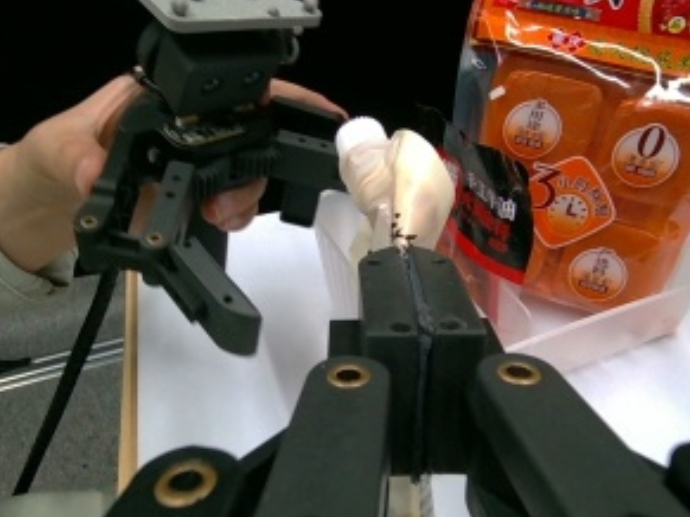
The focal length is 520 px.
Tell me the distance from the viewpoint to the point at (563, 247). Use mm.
335 millimeters
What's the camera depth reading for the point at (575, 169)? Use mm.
319 millimeters
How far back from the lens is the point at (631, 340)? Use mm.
320 millimeters
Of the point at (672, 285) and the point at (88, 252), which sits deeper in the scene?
the point at (672, 285)
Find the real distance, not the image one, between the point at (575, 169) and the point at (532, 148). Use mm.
30 millimeters
